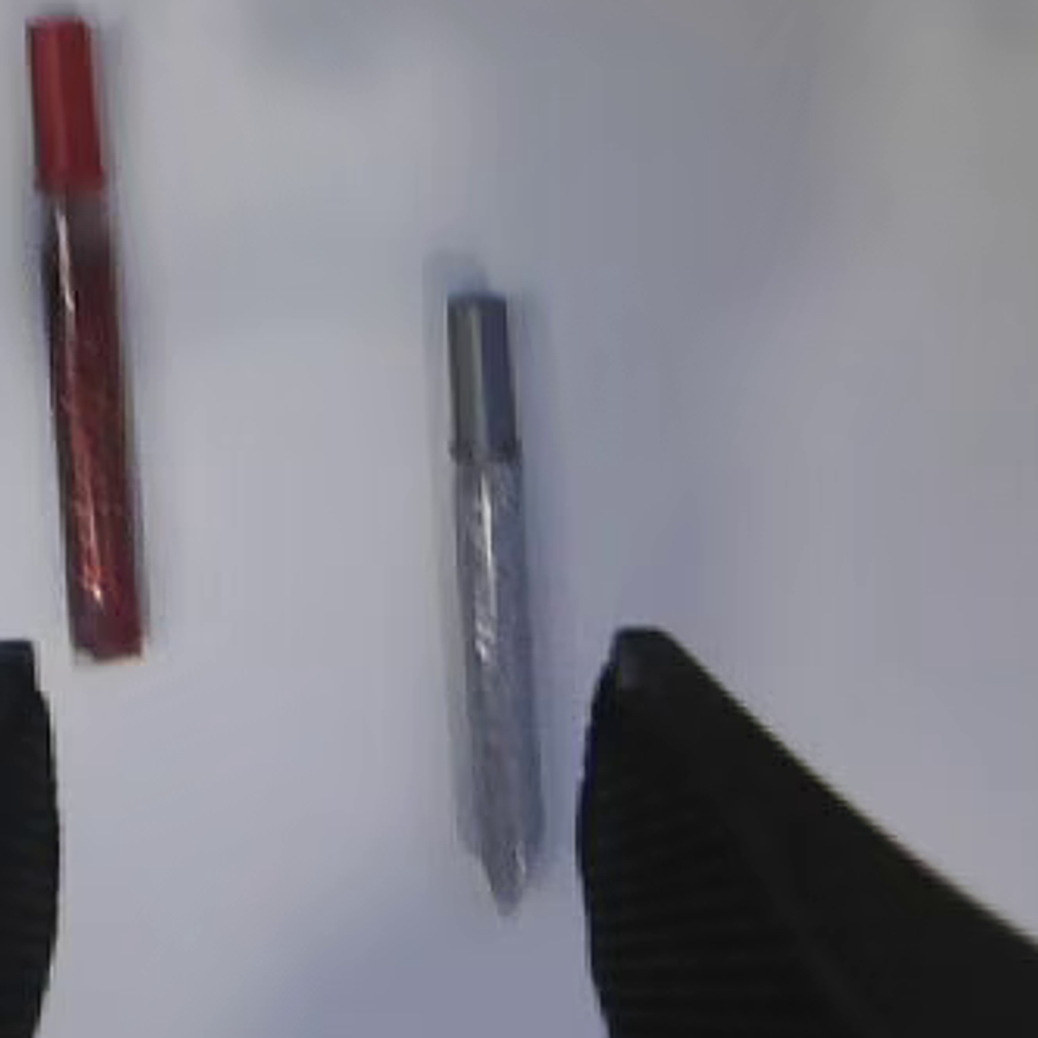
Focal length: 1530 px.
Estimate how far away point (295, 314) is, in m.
0.307
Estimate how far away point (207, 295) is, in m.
0.306
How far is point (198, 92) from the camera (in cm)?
30.0
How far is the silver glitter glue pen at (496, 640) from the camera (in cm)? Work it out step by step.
True size ≈ 13.1 cm
Edges: (483, 294), (507, 910)
Size in the image = √((507 − 483)² + (910 − 294)²) = 616 px
Depth = focal length × true size ÷ size in the image = 1530 × 13.1 ÷ 616 = 32.5 cm
